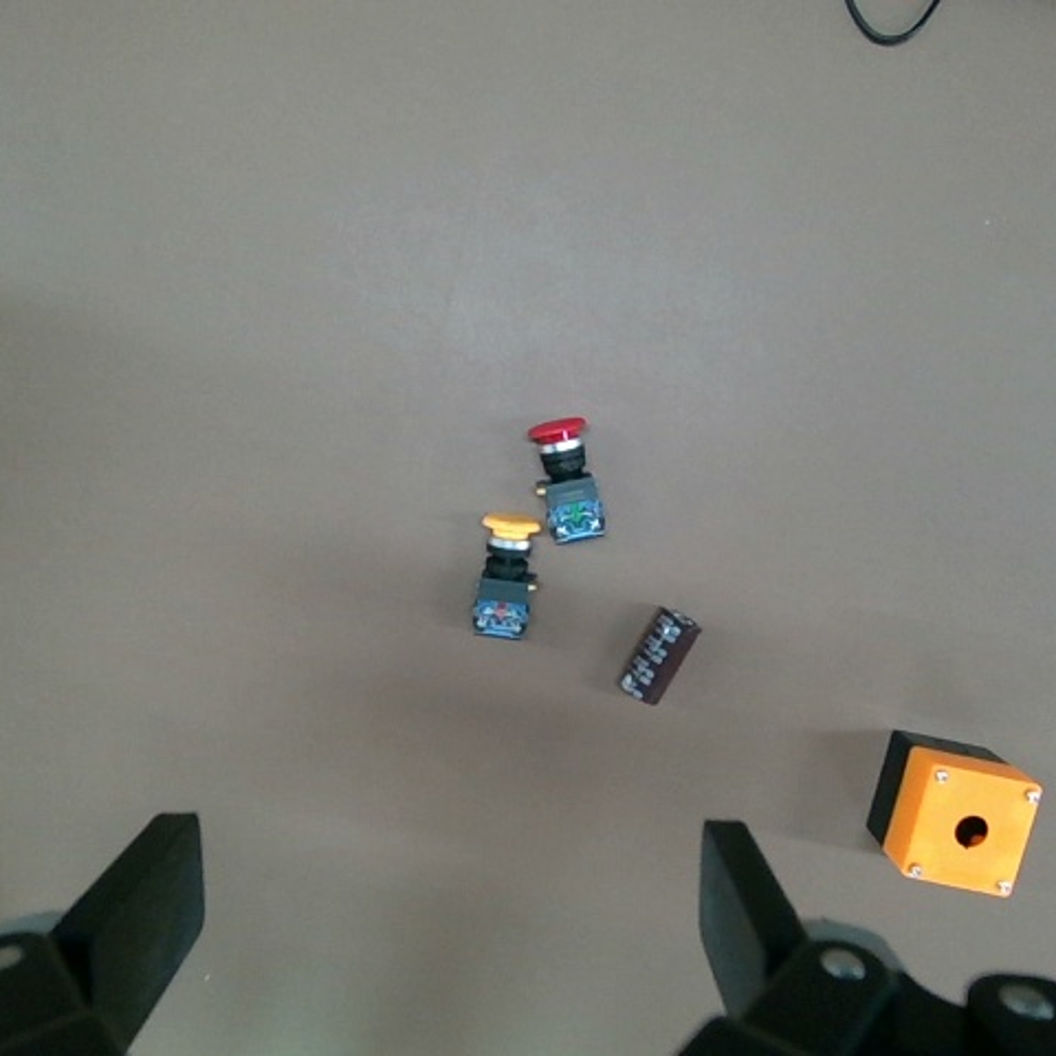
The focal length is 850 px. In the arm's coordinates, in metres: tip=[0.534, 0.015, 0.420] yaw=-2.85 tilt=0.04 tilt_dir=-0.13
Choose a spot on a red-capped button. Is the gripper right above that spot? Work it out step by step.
Red-capped button: pixel (566, 471)
Spot straight below the gripper: (513, 559)
Offset right in the picture ≈ 0.036 m
Offset up in the picture ≈ 0.058 m
Picture right, in the arm's axes = (cos(yaw), sin(yaw)) = (cos(-2.85), sin(-2.85)) = (-0.958, -0.287)
Picture up, in the arm's axes = (-sin(yaw), cos(yaw)) = (0.287, -0.958)
Move = offset right × picture right + offset up × picture up = 0.036 × (-0.958, -0.287) + 0.058 × (0.287, -0.958) = (-0.018, -0.066) m
Target = tip + move = (0.534, 0.015) + (-0.018, -0.066) = (0.516, -0.051) m
Distance to move = √((-0.018)² + (-0.066)²) = 0.068 m
Lined up (within 0.02 m)? 0.068 ≥ 0.02, so no
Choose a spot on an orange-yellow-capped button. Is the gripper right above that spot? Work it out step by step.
Orange-yellow-capped button: pixel (507, 577)
Spot straight below the gripper: (513, 559)
Offset right in the picture ≈ -0.004 m
Offset up in the picture ≈ -0.011 m
Picture right, in the arm's axes = (cos(yaw), sin(yaw)) = (cos(-2.85), sin(-2.85)) = (-0.958, -0.287)
Picture up, in the arm's axes = (-sin(yaw), cos(yaw)) = (0.287, -0.958)
Move = offset right × picture right + offset up × picture up = -0.004 × (-0.958, -0.287) + (-0.011) × (0.287, -0.958) = (0.001, 0.012) m
Target = tip + move = (0.534, 0.015) + (0.001, 0.012) = (0.535, 0.027) m
Distance to move = √(0.001² + 0.012²) = 0.012 m
Lined up (within 0.02 m)? 0.012 < 0.02, so yes
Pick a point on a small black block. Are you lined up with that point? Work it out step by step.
Small black block: pixel (658, 652)
Spot straight below the gripper: (513, 559)
Offset right in the picture ≈ 0.096 m
Offset up in the picture ≈ -0.063 m
Picture right, in the arm's axes = (cos(yaw), sin(yaw)) = (cos(-2.85), sin(-2.85)) = (-0.958, -0.287)
Picture up, in the arm's axes = (-sin(yaw), cos(yaw)) = (0.287, -0.958)
Move = offset right × picture right + offset up × picture up = 0.096 × (-0.958, -0.287) + (-0.063) × (0.287, -0.958) = (-0.110, 0.033) m
Target = tip + move = (0.534, 0.015) + (-0.110, 0.033) = (0.424, 0.048) m
Distance to move = √((-0.110)² + 0.033²) = 0.115 m
Lined up (within 0.02 m)? 0.115 ≥ 0.02, so no
